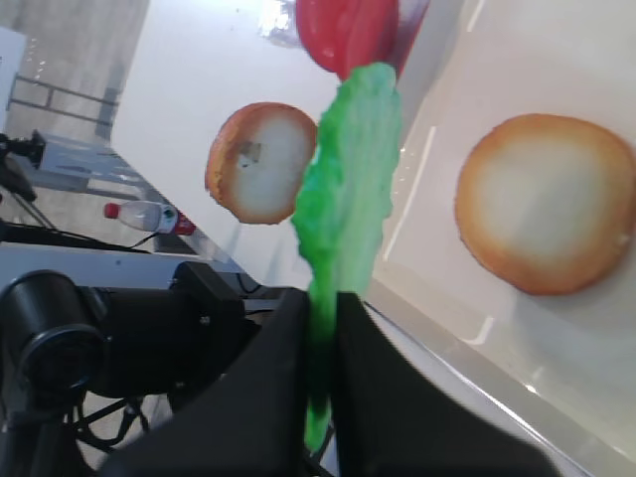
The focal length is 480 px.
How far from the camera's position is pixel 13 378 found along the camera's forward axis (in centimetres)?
36.0

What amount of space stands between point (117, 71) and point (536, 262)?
9.386 ft

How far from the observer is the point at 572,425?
25.1cm

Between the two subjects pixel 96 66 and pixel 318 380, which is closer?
pixel 318 380

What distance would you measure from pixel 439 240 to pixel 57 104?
307.4 centimetres

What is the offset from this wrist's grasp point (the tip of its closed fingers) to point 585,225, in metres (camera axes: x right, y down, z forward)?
(0.134, -0.024, 0.125)

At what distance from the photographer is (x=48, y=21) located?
3138 millimetres

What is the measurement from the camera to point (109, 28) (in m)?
2.743

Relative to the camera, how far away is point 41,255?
83.5cm

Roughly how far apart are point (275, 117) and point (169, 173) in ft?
0.871

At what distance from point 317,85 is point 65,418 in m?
0.365

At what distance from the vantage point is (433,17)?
32.5 centimetres

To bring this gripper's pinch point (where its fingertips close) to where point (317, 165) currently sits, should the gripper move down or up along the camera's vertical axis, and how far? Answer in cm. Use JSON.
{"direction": "up", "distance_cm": 3.8}

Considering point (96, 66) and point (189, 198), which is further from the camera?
point (96, 66)

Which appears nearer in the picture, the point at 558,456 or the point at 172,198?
the point at 558,456

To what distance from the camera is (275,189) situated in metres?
0.362

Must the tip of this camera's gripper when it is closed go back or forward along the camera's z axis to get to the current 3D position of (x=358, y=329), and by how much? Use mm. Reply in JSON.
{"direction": "back", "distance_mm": 26}

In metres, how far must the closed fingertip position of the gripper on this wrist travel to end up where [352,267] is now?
0.019

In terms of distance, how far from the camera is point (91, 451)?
1.509 feet

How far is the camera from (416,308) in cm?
32.4

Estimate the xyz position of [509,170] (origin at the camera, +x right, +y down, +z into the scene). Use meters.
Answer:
(0.106, -0.030, 0.275)

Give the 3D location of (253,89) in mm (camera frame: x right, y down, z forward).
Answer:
(-66, -131, 477)

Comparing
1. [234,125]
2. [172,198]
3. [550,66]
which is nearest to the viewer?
[550,66]

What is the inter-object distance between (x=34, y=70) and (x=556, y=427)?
364.0 cm

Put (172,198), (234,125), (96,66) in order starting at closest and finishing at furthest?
(234,125)
(172,198)
(96,66)

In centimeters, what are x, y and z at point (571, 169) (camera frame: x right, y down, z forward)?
(13.0, -2.8, 25.4)

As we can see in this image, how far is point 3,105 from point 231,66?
2.253 meters
